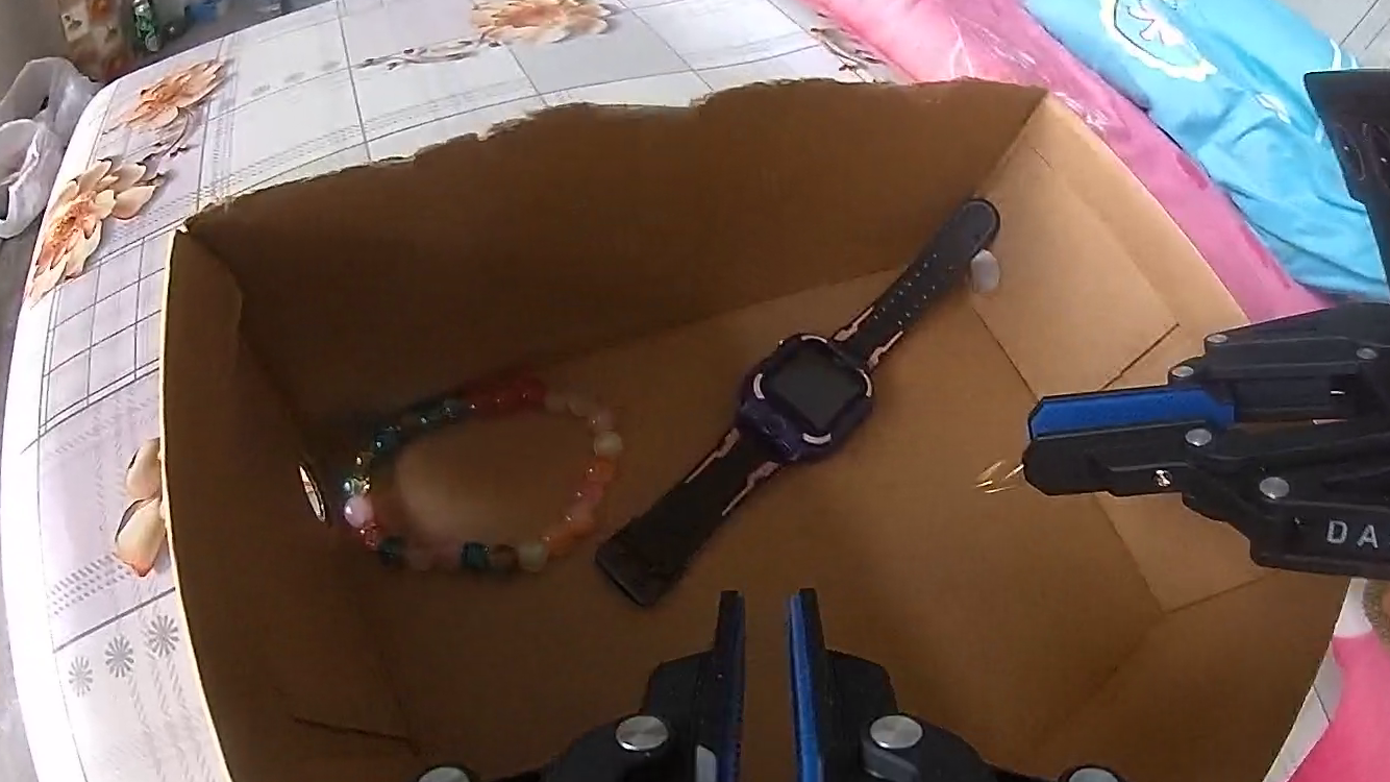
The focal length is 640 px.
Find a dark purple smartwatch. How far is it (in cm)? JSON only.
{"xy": [812, 396], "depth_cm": 22.7}
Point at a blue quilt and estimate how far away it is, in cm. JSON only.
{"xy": [1213, 73], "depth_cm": 40.9}
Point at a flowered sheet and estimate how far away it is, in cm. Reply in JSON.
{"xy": [431, 42], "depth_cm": 29.6}
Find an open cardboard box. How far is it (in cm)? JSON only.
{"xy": [577, 229], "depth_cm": 16.7}
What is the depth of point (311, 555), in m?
0.134
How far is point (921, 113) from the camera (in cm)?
19.3
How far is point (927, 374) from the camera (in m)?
0.267
